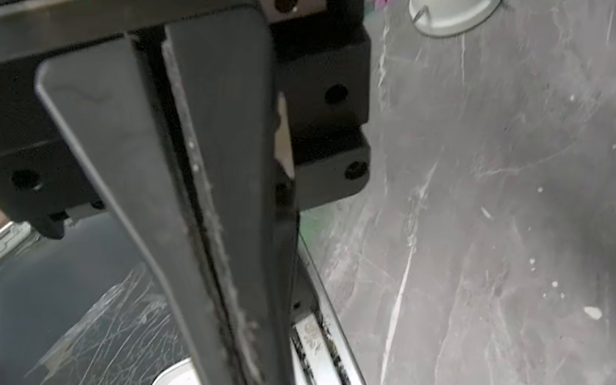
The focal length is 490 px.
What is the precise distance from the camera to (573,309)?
1.226 feet

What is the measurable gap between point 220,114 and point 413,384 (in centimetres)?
36.1

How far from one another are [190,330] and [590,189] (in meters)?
0.432

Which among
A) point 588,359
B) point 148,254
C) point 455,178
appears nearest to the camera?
point 148,254

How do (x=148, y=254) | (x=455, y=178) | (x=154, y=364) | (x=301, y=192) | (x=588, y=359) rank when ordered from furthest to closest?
(x=154, y=364), (x=455, y=178), (x=588, y=359), (x=301, y=192), (x=148, y=254)

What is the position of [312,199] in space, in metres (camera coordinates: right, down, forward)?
(0.002, 0.003, 0.158)

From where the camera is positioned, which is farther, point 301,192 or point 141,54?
point 301,192

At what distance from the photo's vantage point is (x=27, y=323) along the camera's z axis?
667 millimetres

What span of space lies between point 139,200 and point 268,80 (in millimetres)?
34

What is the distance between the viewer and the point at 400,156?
1.785 feet

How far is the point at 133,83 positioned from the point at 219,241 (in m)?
0.035

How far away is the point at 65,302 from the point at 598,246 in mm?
620

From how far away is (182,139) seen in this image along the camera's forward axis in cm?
10.6

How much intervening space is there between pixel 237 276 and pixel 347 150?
70 mm

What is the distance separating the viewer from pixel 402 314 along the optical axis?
0.440m

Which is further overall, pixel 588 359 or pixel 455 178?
pixel 455 178

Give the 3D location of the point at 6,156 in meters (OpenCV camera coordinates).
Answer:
(-0.069, -0.007, 0.121)

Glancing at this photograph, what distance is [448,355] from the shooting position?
40.0 cm

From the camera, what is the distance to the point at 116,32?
104 millimetres

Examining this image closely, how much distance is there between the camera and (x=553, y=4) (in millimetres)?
561

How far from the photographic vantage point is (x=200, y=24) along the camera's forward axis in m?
0.105

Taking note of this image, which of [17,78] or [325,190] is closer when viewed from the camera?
[17,78]

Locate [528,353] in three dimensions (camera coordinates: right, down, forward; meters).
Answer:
(0.176, 0.121, 0.372)
